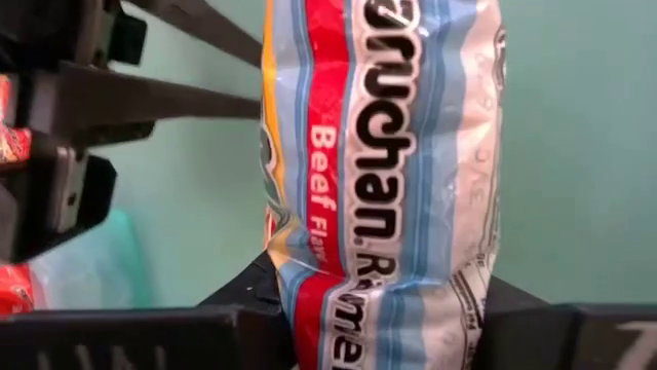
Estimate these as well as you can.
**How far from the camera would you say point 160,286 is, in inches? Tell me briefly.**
From the lens, point 160,286 is about 9.8 inches away.

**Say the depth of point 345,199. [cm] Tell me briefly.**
Seen from the camera, point 345,199 lies at a depth of 5.5 centimetres.

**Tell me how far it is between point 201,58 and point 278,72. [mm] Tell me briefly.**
The segment joining point 201,58 and point 278,72 has a length of 186 millimetres.

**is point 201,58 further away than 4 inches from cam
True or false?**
True.

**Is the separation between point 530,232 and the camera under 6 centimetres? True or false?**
False.

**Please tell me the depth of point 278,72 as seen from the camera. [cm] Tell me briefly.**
Measured from the camera, point 278,72 is 5.6 centimetres away.

